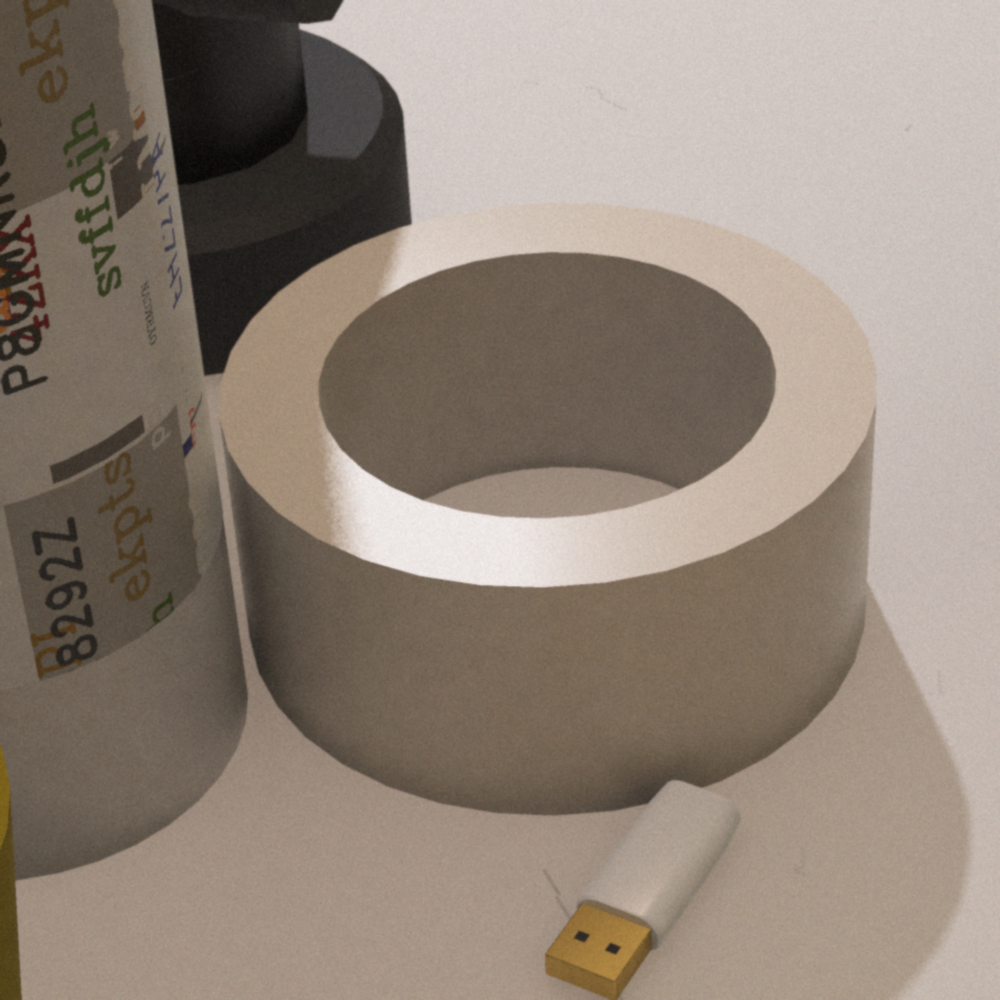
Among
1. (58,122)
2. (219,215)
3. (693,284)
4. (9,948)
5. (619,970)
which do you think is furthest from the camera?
(219,215)

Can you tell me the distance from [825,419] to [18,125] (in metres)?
0.145

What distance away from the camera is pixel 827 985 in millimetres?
395

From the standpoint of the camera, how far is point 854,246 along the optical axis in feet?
1.816

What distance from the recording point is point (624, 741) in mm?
417

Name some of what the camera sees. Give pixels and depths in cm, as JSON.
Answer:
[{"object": "plug", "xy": [643, 888], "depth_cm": 40.1}]

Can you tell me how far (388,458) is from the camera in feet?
1.571

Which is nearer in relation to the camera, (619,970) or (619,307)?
(619,970)

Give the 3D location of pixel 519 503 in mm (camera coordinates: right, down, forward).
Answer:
(4, 1, 490)

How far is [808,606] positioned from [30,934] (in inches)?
5.22

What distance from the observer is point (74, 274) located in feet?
1.188

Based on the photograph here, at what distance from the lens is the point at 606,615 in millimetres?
400

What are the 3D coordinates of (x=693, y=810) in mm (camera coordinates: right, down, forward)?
(30, 49, 414)

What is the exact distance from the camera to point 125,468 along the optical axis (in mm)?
386

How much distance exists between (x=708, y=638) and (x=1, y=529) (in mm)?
110

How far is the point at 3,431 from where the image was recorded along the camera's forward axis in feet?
1.209

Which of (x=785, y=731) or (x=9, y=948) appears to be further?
(x=785, y=731)

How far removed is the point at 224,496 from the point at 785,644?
0.408 feet
